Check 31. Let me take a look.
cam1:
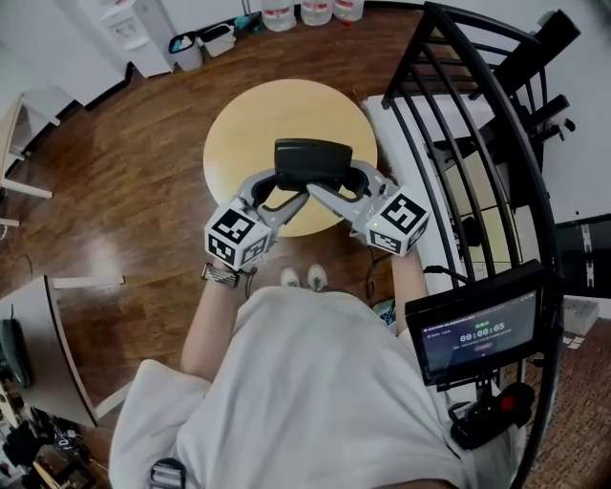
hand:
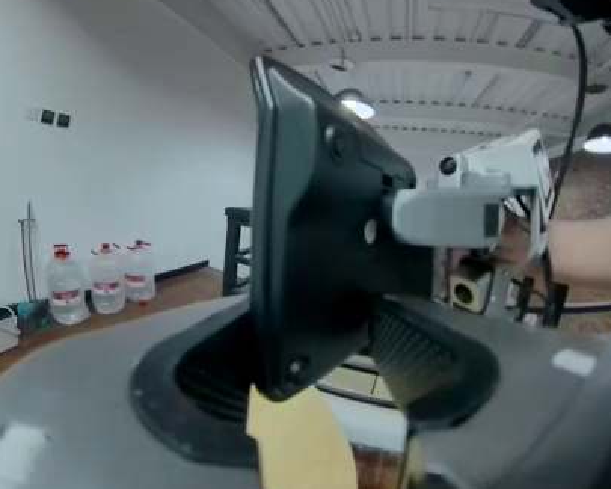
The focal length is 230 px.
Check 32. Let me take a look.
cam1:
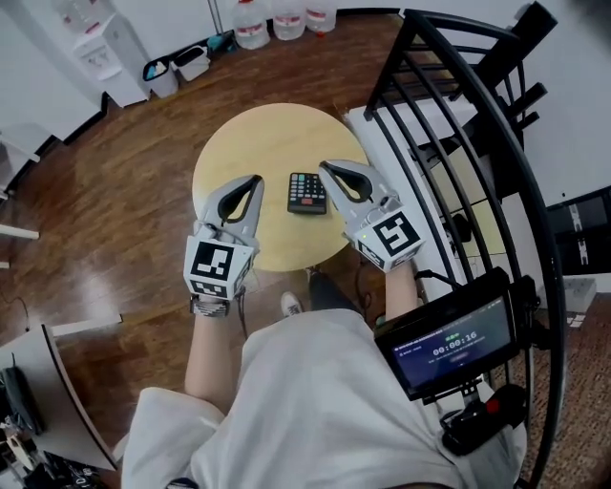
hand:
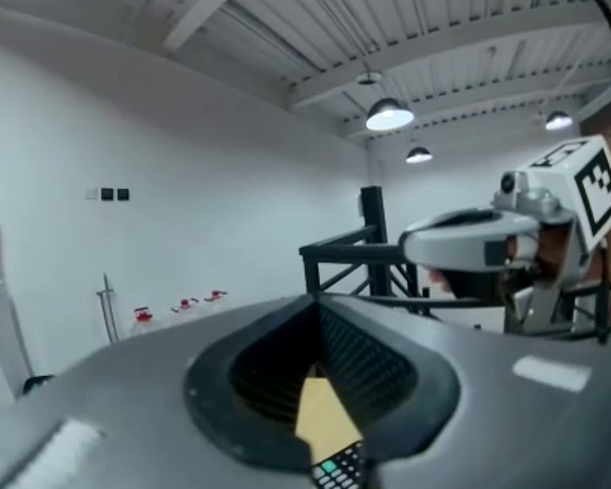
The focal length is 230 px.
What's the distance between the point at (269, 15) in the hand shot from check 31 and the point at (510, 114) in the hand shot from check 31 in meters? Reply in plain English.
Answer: About 4.51 metres.
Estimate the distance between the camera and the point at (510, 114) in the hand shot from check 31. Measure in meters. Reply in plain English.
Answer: About 2.93 metres.
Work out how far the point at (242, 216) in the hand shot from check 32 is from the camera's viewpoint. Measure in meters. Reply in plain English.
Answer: 2.34 metres, roughly.
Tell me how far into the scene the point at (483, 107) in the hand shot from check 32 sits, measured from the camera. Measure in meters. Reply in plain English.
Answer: Close to 3.80 metres.
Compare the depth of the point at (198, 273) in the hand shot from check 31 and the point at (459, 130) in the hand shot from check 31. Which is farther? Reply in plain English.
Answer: It would be the point at (459, 130) in the hand shot from check 31.
